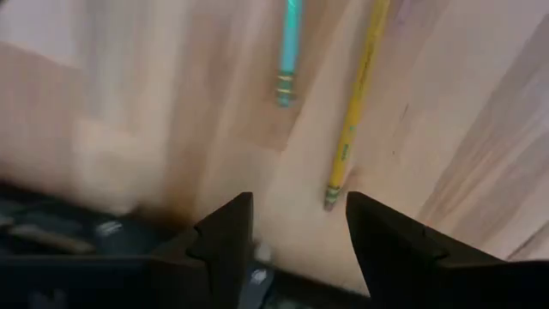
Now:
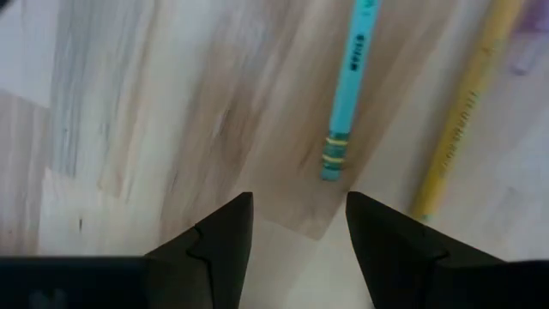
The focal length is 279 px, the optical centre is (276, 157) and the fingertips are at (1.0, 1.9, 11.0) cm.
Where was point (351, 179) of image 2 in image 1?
[301, 100]
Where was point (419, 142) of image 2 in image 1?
[344, 72]
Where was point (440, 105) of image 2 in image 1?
[355, 45]
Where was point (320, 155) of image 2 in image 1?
[276, 88]
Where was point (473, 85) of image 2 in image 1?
[373, 31]
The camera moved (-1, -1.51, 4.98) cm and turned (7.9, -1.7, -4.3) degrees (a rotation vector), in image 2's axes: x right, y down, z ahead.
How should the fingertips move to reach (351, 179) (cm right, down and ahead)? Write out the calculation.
Same point in image 1: (301, 100)
Lens distortion: small
Corrected for the turn = (301, 100) rotated by (-7.9, 1.7, 4.3) degrees = (312, 141)
Disparity in x = 312 - 351 = -39 px
Pixels from centre = 312 - 276 = 36 px
Depth = (focal length · move right - pixels from centre · move ahead) / disparity = (279 · (-1) - 36 · 4.98) / (-39) = (-279 - 179.28) / (-39) = -458.28 / (-39) = 11.8 cm
Right of the camera = (x - centre x) · depth / focal length = (351 - 276) · 11.8 / 279 = 3.2 cm
Down from the camera = (y - centre y) · depth / focal length = (179 - 157) · 11.8 / 279 = 0.9 cm
Offset = (right, down, depth) - fingertips = (3.2, 0.9, 11.8) - (1.0, 1.9, 11.0) = (2.2, -1.0, 0.8) cm
Between the fingers? maybe
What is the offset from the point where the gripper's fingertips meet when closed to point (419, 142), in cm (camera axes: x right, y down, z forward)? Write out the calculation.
Same point in image 1: (344, 72)
Lens distortion: small
Corrected for the turn = (344, 72) rotated by (-7.9, 1.7, 4.3) degrees = (355, 118)
Disparity in x = 355 - 419 = -64 px
Pixels from centre = 355 - 276 = 79 px
Depth = (focal length · move right - pixels from centre · move ahead) / disparity = (279 · (-1) - 79 · 4.98) / (-64) = (-279 - 393.42) / (-64) = -672.42 / (-64) = 10.5 cm
Right of the camera = (x - centre x) · depth / focal length = (419 - 276) · 10.5 / 279 = 5.4 cm
Down from the camera = (y - centre y) · depth / focal length = (142 - 157) · 10.5 / 279 = -0.6 cm
Offset = (right, down, depth) - fingertips = (5.4, -0.6, 10.5) - (1.0, 1.9, 11.0) = (4.4, -2.5, -0.5) cm
Between the fingers? no
